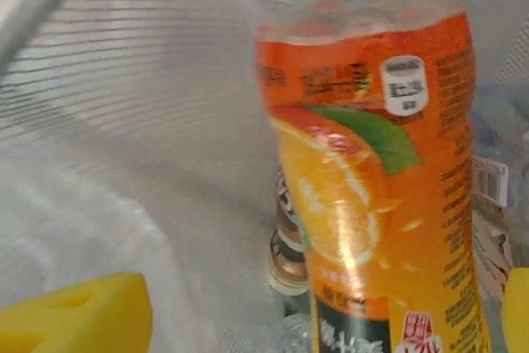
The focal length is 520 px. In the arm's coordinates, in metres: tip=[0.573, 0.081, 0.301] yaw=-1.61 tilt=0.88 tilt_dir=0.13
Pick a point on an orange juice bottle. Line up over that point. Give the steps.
Orange juice bottle: pixel (376, 205)
Where the gripper would land: (370, 306)
Error right in the picture ≈ 0.005 m
Error up in the picture ≈ 0.025 m
Picture right, in the arm's axes = (cos(yaw), sin(yaw)) = (cos(-1.61), sin(-1.61)) = (-0.039, -0.999)
Picture up, in the arm's axes = (-sin(yaw), cos(yaw)) = (0.999, -0.039)
Move = error right * picture right + error up * picture up = 0.005 * (-0.039, -0.999) + 0.025 * (0.999, -0.039) = (0.025, -0.006) m
New position = tip + move = (0.573, 0.081) + (0.025, -0.006) = (0.598, 0.075) m
Distance to move = sqrt(0.025^2 + (-0.006)^2) = 0.026 m
Lined up already (within 0.02 m)? 0.026 >= 0.02, so no
